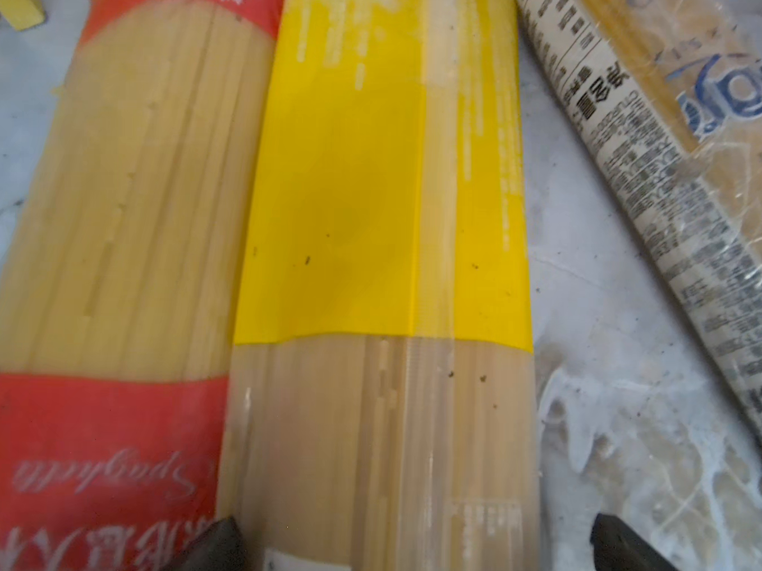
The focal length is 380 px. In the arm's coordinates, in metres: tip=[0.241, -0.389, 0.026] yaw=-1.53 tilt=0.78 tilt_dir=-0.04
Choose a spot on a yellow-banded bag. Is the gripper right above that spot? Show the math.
Yellow-banded bag: at (380, 208)
Where the gripper would land: (413, 546)
Error right in the image ≈ -0.010 m
Error up in the image ≈ 0.079 m
Image right, in the arm's axes = (cos(yaw), sin(yaw)) = (cos(-1.53), sin(-1.53)) = (0.041, -0.999)
Image up, in the arm's axes = (-sin(yaw), cos(yaw)) = (0.999, 0.041)
Move = error right × image right + error up × image up = -0.010 × (0.041, -0.999) + 0.079 × (0.999, 0.041) = (0.079, 0.013) m
Goal = tip + move = (0.241, -0.389) + (0.079, 0.013) = (0.320, -0.376) m
Distance to move = √(0.079² + 0.013²) = 0.080 m
Lined up (within 0.02 m)? 0.080 ≥ 0.02, so no
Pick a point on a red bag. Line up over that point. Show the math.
Red bag: at (107, 267)
Where the gripper would land: (413, 546)
Error right in the image ≈ -0.079 m
Error up in the image ≈ 0.064 m
Image right, in the arm's axes = (cos(yaw), sin(yaw)) = (cos(-1.53), sin(-1.53)) = (0.041, -0.999)
Image up, in the arm's axes = (-sin(yaw), cos(yaw)) = (0.999, 0.041)
Move = error right × image right + error up × image up = -0.079 × (0.041, -0.999) + 0.064 × (0.999, 0.041) = (0.061, 0.082) m
Goal = tip + move = (0.241, -0.389) + (0.061, 0.082) = (0.302, -0.307) m
Distance to move = √(0.061² + 0.082²) = 0.102 m
Lined up already (within 0.02 m)? 0.102 ≥ 0.02, so no
